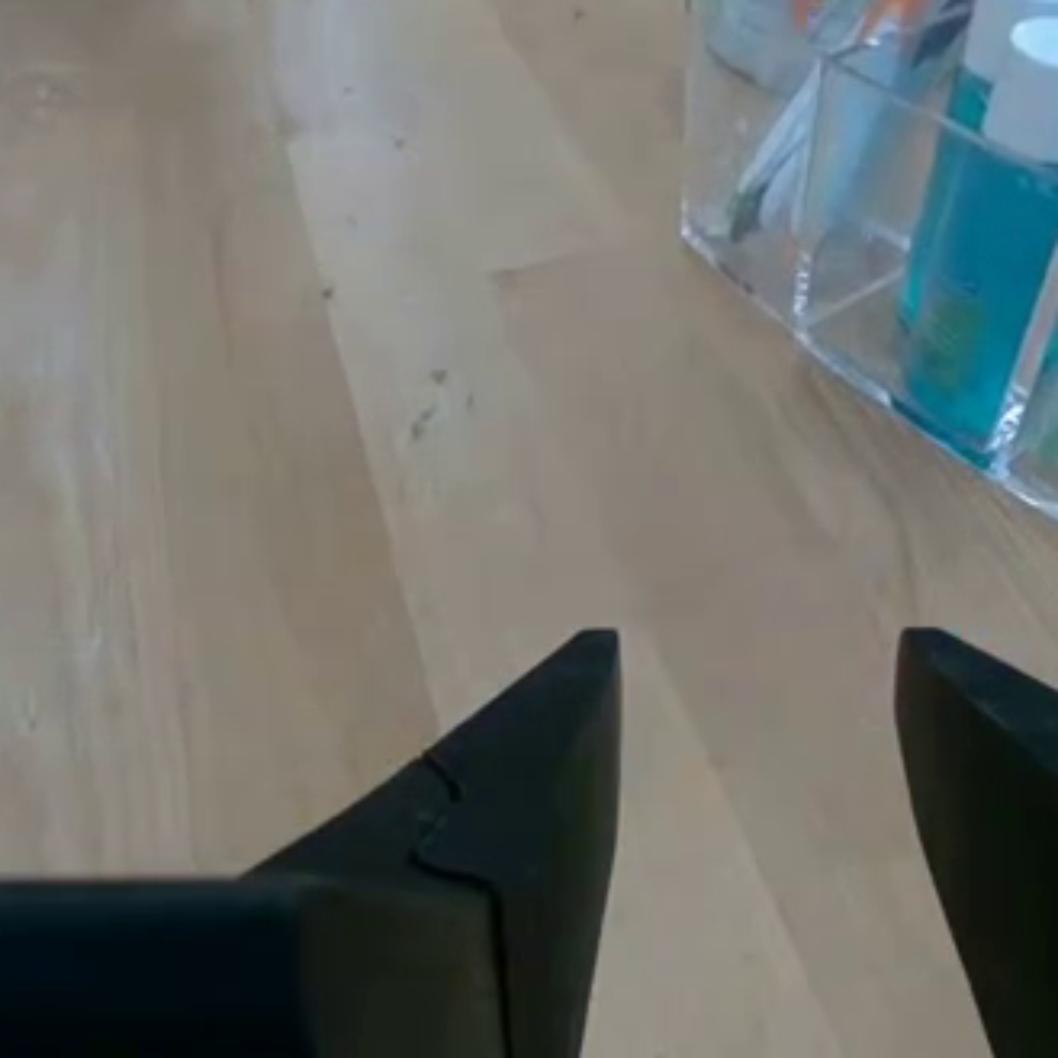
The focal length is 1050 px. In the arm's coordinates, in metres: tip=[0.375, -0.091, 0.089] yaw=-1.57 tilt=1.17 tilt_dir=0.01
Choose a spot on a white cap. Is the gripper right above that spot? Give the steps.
White cap: at (1049, 104)
Going straight down, the gripper lands at: (724, 1003)
Gap right in the picture ≈ 0.063 m
Gap up in the picture ≈ 0.129 m
Picture right, in the arm's axes = (cos(yaw), sin(yaw)) = (cos(-1.57), sin(-1.57)) = (0.001, -1.000)
Picture up, in the arm's axes = (-sin(yaw), cos(yaw)) = (1.000, 0.001)
Move = gap right · picture right + gap up · picture up = 0.063 · (0.001, -1.000) + 0.129 · (1.000, 0.001) = (0.129, -0.063) m
Goal = tip + move = (0.375, -0.091) + (0.129, -0.063) = (0.504, -0.154) m
Distance to move = √(0.129² + (-0.063)²) = 0.144 m
Lined up (within 0.02 m)? 0.144 ≥ 0.02, so no
